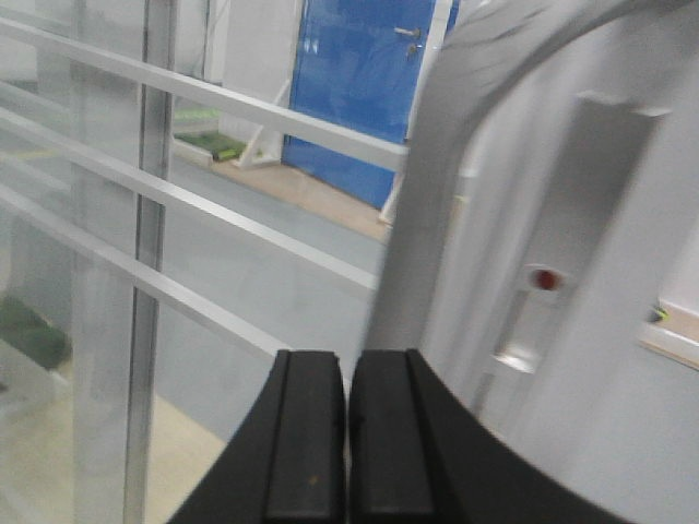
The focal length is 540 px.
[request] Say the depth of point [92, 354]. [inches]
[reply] 18.2 in.
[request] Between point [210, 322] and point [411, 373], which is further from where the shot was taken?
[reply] Point [210, 322].
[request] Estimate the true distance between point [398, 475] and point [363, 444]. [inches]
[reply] 0.3 in.
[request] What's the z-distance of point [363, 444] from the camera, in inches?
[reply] 3.3 in.
